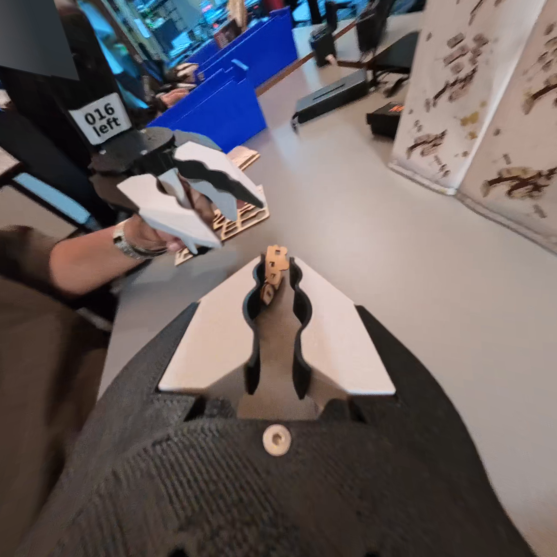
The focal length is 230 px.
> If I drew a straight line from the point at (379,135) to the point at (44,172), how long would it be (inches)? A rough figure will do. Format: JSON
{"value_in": 49}
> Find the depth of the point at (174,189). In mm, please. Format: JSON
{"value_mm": 219}
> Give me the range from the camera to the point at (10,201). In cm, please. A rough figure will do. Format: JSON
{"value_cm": 259}
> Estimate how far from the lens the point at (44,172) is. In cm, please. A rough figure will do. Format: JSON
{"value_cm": 93}
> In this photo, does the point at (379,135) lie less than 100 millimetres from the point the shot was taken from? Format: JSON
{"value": false}
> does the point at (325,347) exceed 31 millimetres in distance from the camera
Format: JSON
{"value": true}
